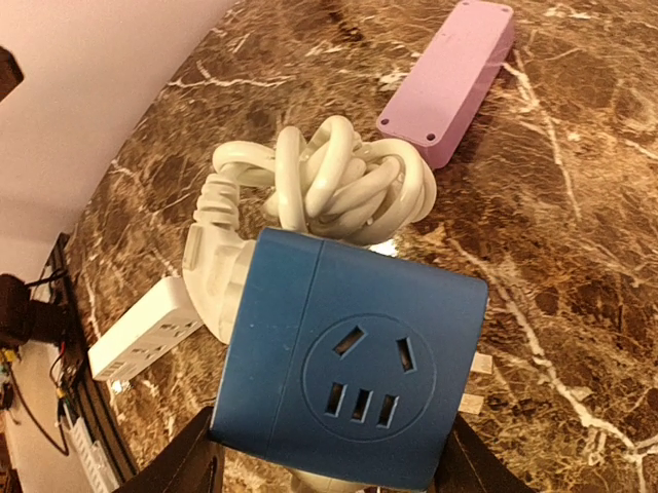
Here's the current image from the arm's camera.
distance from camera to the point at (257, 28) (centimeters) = 42
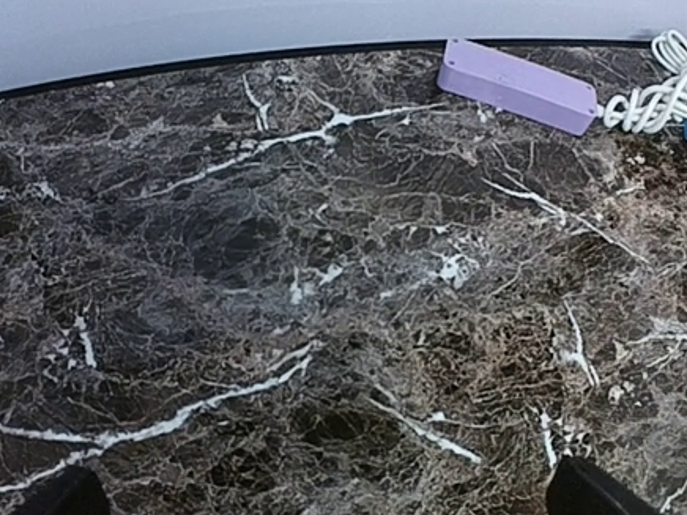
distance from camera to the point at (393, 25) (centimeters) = 52
